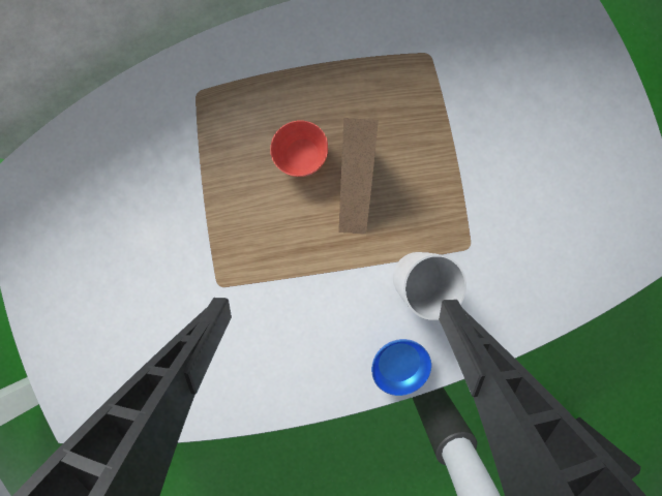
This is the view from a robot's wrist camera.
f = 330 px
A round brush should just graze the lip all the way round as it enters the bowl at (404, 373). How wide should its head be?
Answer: 0.102 metres
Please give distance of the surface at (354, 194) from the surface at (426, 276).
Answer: 0.190 metres
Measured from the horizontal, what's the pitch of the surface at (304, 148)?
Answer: 0°
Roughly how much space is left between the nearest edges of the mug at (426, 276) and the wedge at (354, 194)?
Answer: 0.073 metres
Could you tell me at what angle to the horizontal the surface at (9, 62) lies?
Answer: 90°
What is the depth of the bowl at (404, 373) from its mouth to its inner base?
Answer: 0.028 metres
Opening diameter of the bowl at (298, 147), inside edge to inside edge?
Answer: 0.090 metres
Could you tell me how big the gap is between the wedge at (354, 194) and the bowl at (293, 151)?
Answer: 0.024 metres
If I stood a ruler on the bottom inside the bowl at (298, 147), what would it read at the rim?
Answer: 0.045 metres
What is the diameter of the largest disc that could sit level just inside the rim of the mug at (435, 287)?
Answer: 0.087 metres
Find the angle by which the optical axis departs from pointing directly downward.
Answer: 3°
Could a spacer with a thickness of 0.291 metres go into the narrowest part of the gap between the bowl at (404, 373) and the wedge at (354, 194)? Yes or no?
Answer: no
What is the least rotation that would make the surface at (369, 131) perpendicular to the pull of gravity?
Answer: 41°
